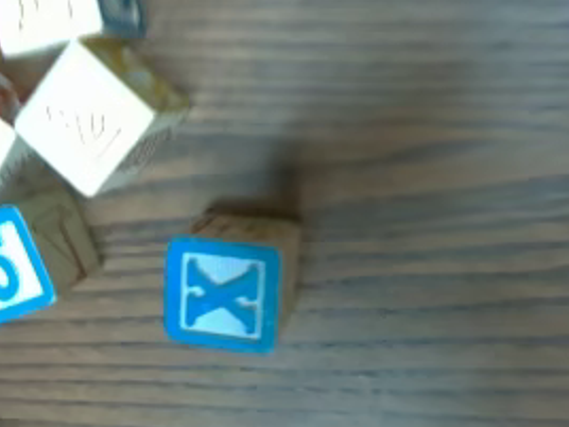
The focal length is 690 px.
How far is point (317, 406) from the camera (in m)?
0.215
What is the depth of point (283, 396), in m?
0.217
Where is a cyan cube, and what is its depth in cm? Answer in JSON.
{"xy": [236, 260], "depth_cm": 17.6}
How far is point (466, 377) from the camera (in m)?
0.202
